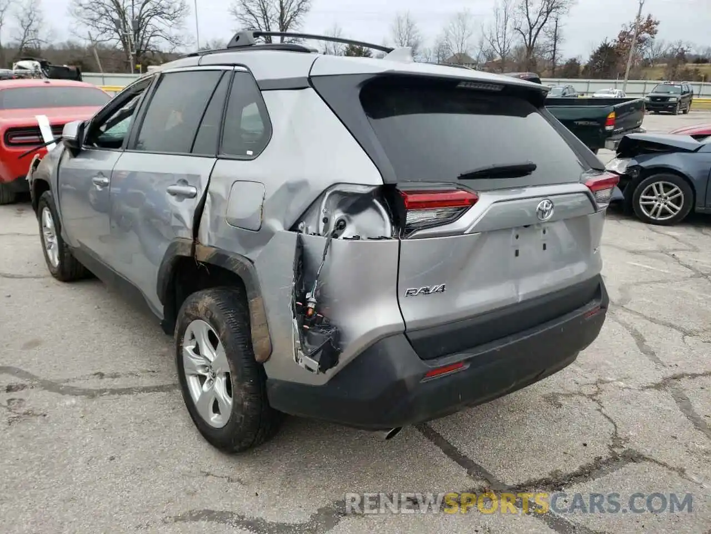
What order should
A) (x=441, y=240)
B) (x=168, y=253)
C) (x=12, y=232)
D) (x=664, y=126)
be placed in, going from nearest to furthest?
(x=441, y=240) < (x=168, y=253) < (x=12, y=232) < (x=664, y=126)

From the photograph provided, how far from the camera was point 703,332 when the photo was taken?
4.22 metres

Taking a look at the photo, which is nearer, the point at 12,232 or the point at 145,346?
the point at 145,346

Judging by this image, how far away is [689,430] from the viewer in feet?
9.74

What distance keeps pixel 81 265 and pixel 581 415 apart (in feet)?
13.6

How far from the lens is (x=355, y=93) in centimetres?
210

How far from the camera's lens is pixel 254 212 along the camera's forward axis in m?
2.25

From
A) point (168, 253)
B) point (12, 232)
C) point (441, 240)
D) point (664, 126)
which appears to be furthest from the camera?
point (664, 126)

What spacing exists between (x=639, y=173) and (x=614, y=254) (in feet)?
6.73

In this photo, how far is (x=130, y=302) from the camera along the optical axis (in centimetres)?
354

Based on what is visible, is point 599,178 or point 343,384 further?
point 599,178

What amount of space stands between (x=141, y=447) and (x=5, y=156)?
6446 millimetres

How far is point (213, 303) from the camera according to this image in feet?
8.23

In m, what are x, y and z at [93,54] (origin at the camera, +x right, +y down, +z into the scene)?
(-23.42, -18.95, 49.47)

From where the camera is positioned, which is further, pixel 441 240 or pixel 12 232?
pixel 12 232

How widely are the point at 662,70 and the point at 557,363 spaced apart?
69437mm

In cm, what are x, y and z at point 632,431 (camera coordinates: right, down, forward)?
(148, 88, 295)

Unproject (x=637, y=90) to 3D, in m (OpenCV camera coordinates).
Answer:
(23.63, -14.71, 46.28)

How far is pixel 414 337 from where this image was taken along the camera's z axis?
2008 millimetres

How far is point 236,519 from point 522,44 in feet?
204

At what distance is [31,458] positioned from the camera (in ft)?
8.52

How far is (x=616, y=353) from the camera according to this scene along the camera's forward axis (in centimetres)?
384

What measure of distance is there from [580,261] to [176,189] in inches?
78.0
